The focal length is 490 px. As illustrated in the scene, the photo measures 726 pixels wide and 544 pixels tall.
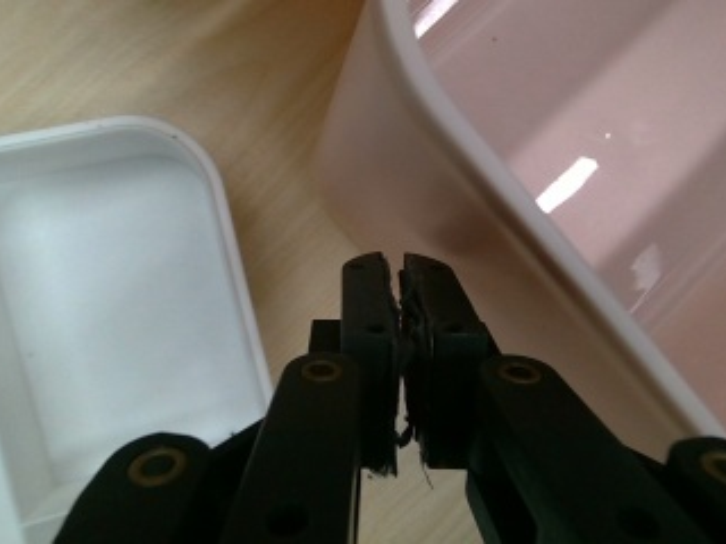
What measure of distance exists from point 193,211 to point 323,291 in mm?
53

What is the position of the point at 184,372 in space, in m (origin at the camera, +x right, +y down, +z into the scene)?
(-0.062, 0.035, 0.171)

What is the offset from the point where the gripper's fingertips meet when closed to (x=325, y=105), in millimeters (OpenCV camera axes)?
(-21, -68, 66)

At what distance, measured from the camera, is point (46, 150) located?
0.501ft

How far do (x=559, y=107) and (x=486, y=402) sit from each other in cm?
16.6

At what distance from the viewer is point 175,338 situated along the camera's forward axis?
170 millimetres

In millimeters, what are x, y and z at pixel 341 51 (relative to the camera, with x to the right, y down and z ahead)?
(-8, -81, 179)

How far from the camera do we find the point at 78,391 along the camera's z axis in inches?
6.46

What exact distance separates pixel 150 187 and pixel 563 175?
15.7cm

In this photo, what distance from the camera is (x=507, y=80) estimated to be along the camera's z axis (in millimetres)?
194

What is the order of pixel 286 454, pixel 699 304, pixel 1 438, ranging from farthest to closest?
1. pixel 699 304
2. pixel 1 438
3. pixel 286 454

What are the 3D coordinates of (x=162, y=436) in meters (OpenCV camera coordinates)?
(-0.025, 0.021, 0.061)

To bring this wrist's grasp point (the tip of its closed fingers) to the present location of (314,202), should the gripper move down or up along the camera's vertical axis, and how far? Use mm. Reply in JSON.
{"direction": "up", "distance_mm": 33}

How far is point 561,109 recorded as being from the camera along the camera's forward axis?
0.198m

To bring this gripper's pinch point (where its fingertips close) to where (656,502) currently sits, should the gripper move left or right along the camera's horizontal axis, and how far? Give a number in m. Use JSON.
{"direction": "right", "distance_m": 0.023}

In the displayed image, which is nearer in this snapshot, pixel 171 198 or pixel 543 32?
pixel 171 198

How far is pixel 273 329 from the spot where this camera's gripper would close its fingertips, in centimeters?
7.5

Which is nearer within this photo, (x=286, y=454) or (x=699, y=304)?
(x=286, y=454)

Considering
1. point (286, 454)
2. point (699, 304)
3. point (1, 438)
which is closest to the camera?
point (286, 454)

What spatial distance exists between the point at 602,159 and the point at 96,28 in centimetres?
19.5

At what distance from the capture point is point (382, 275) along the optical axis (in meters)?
0.105

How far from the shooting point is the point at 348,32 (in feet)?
0.588

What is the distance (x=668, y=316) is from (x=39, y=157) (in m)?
0.245

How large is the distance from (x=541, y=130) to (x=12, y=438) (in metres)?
0.219

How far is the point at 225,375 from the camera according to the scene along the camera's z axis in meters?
0.173

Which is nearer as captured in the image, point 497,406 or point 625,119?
point 497,406

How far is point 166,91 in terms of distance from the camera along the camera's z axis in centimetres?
16.8
